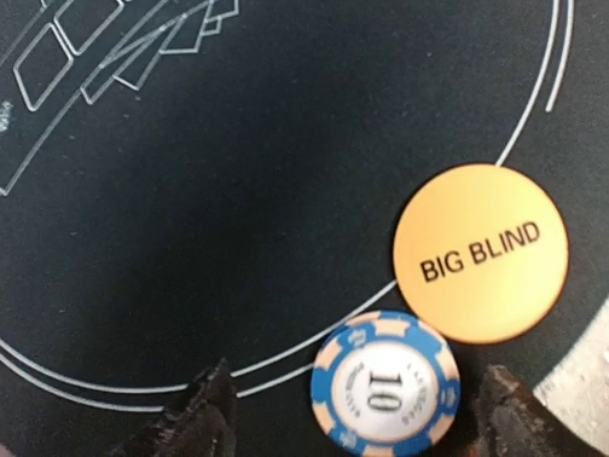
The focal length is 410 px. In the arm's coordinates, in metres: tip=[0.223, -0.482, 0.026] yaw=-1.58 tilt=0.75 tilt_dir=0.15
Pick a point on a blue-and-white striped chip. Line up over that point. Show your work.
Blue-and-white striped chip: pixel (384, 377)
Spot straight below the gripper: (358, 387)
Gap right in the picture: about 0.007 m
Gap up in the picture: about 0.002 m
Picture right, in the arm's axes = (cos(yaw), sin(yaw)) = (cos(-1.58), sin(-1.58)) = (-0.009, -1.000)
Picture up, in the arm's axes = (-sin(yaw), cos(yaw)) = (1.000, -0.009)
Move = gap right * picture right + gap up * picture up = 0.007 * (-0.009, -1.000) + 0.002 * (1.000, -0.009) = (0.002, -0.007) m
New position = tip + move = (0.223, -0.482) + (0.002, -0.007) = (0.225, -0.489) m
Length of the move = sqrt(0.002^2 + (-0.007)^2) = 0.007 m
Already lined up (within 0.02 m)? 0.007 < 0.02, so yes
